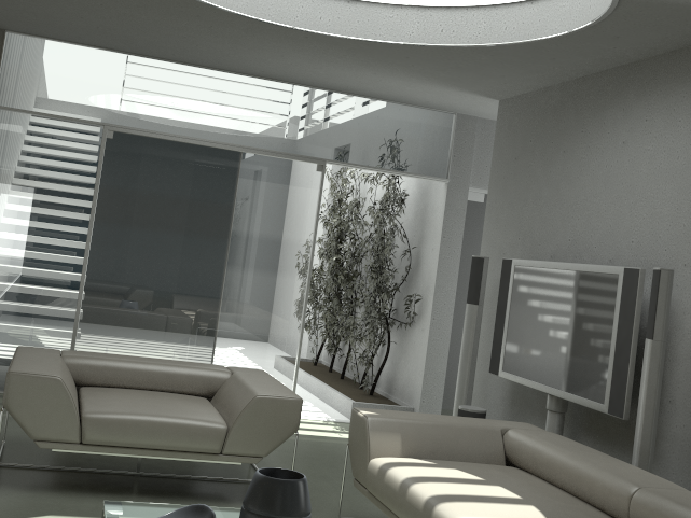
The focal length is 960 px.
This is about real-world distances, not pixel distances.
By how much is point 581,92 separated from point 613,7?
63.8 inches

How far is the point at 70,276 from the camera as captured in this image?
7.30 m

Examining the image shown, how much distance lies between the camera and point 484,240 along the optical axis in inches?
288

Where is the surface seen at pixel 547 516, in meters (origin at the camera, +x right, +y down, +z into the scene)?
(0.78, 1.00, 3.80)

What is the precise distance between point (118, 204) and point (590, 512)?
4.59 metres

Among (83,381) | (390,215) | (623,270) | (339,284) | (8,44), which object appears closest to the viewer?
(623,270)

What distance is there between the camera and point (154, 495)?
4.91 meters

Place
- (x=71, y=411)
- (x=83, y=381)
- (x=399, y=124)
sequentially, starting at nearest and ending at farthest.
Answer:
(x=71, y=411)
(x=83, y=381)
(x=399, y=124)

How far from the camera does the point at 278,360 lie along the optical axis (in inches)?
305

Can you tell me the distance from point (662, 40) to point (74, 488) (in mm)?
3837

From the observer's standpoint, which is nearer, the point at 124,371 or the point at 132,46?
the point at 124,371

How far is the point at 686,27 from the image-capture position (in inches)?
188

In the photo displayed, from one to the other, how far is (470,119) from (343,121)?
114cm

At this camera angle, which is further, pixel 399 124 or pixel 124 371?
pixel 399 124

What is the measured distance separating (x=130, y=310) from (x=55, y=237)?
80 centimetres

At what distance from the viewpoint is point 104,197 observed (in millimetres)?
7312

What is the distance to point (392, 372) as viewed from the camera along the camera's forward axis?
8.87 meters

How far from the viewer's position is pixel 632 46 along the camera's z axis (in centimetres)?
529

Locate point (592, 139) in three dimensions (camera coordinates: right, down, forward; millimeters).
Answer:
(1545, -750, 5965)

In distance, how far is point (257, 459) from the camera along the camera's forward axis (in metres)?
4.95

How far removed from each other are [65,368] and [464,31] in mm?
3021

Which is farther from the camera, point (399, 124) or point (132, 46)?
point (399, 124)

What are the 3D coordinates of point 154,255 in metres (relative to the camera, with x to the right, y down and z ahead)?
(-1.49, -0.03, 7.44)
